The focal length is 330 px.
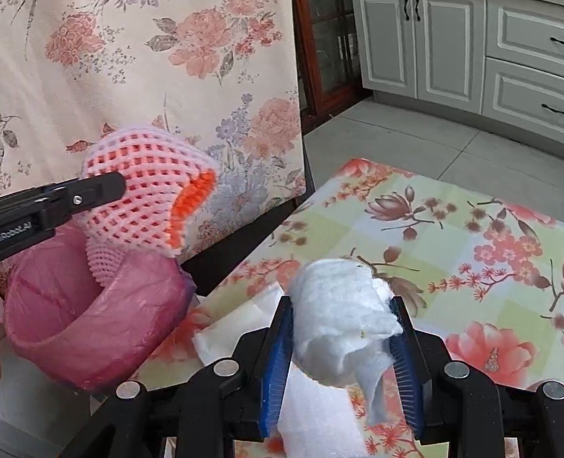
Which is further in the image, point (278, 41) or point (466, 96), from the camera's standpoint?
point (466, 96)

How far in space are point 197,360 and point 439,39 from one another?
1635 mm

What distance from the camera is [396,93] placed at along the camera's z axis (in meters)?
1.677

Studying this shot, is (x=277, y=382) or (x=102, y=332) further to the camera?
(x=102, y=332)

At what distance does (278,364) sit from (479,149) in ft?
5.259

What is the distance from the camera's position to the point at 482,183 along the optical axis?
1.167 m

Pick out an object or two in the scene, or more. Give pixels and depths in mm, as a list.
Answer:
- crumpled white tissue (338, 318): 93 mm
- floral curtain (98, 8): 311 mm
- floral tablecloth (551, 302): 209 mm
- pink trash bag (87, 318): 247 mm

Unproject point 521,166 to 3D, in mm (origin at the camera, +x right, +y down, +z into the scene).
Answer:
(1059, -290, 1174)

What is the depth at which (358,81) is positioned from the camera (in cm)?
195.2

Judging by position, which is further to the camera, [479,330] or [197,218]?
[197,218]

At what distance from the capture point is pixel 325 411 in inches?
7.34

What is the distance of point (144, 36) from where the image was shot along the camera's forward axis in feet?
1.256

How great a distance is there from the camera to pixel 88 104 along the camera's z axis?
372mm

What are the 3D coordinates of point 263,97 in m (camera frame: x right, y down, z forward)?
(-0.039, -0.237, 0.563)

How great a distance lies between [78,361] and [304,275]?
28.0 cm

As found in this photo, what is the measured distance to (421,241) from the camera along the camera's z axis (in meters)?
0.301

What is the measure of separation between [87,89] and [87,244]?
21.5 centimetres

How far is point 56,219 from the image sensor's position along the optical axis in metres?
0.155
